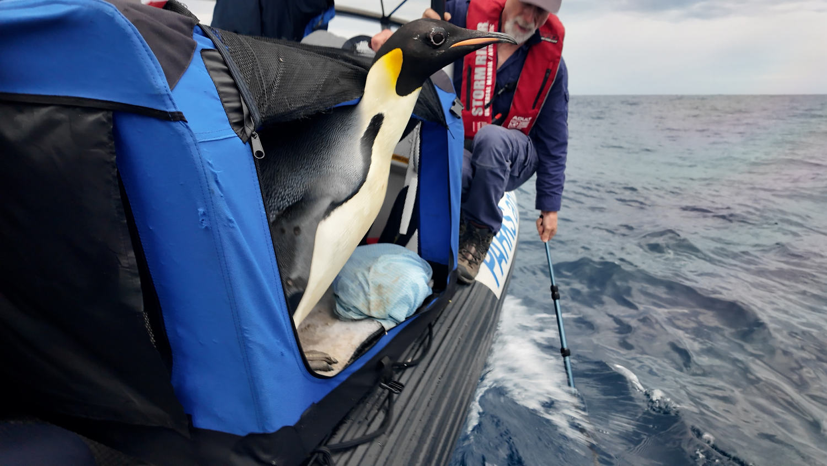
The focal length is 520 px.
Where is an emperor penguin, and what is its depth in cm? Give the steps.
Position in the image: (348, 158)
Edge pixels: (279, 272), (438, 21)
Apparent size = √((438 - 279)² + (272 - 21)²) = 297 px
Real size ≈ 75.1 cm
Distance = focal length · real size / apparent size = 520 · 75.1 / 297 = 131.5 cm
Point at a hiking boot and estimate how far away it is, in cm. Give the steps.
Position in the image: (472, 250)
Edge pixels: (465, 283), (477, 227)
Apparent size = √((477 - 465)² + (283 - 227)²) = 57 px
Real size ≈ 24.6 cm
Distance = focal length · real size / apparent size = 520 · 24.6 / 57 = 224.4 cm
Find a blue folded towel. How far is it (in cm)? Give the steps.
Position in the image: (382, 284)
Edge pixels: (336, 296), (433, 270)
Apparent size = √((433 - 336)² + (296 - 270)²) = 100 px
Real size ≈ 29.7 cm
Distance = focal length · real size / apparent size = 520 · 29.7 / 100 = 154.4 cm
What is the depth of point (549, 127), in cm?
241.4
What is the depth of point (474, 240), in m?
2.226
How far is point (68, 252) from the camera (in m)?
0.955
